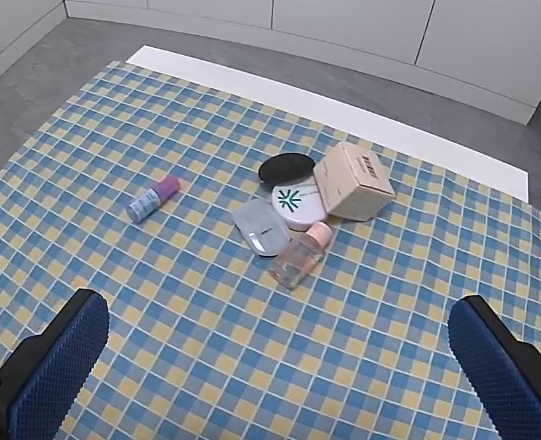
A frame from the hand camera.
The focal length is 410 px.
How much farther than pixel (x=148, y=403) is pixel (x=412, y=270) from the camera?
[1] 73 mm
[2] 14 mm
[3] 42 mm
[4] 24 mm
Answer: 1
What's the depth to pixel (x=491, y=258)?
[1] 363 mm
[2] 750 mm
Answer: 1
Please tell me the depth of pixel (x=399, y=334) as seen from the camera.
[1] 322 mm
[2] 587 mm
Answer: 1
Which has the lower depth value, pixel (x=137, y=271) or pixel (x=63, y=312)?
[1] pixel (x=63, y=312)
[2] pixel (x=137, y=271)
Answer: 1
